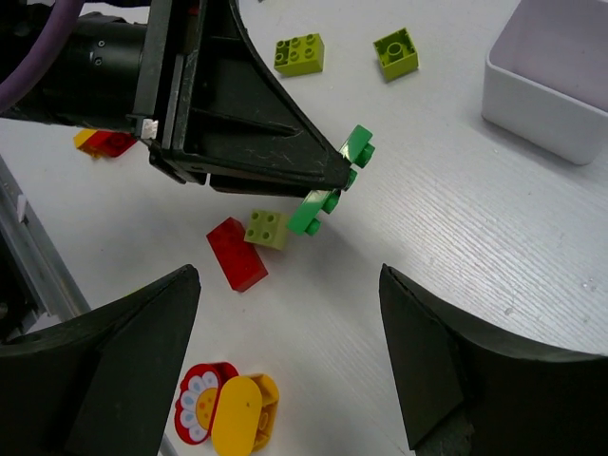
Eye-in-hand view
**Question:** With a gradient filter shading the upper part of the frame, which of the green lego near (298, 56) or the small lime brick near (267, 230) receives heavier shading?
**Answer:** The green lego

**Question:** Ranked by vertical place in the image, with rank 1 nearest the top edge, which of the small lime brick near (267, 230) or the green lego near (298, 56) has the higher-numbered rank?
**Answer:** The small lime brick

